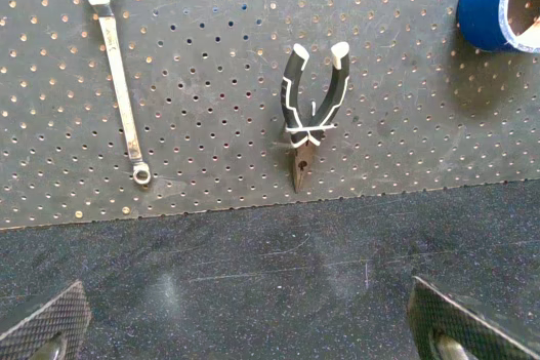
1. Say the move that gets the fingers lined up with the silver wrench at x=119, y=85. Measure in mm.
126 millimeters left / 12 millimeters up
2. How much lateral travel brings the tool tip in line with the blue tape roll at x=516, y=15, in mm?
243 millimeters right
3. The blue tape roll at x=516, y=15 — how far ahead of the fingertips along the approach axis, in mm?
Approximately 291 millimeters
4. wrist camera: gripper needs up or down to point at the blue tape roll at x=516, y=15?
Up
